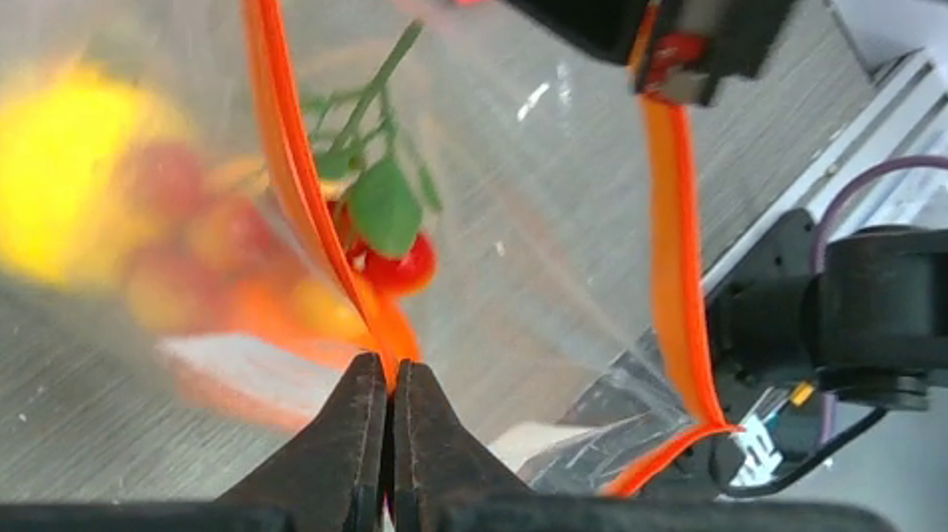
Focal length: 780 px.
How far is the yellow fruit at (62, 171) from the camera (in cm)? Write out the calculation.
True size ≈ 9.8 cm
Edges: (32, 279), (92, 69)
Size in the image = √((92 - 32)² + (279 - 69)²) = 218 px
Distance from the camera = focal length · true size / size in the image = 780 · 9.8 / 218 = 35.1 cm
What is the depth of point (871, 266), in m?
0.379
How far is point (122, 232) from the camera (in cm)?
34.8
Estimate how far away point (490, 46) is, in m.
0.447
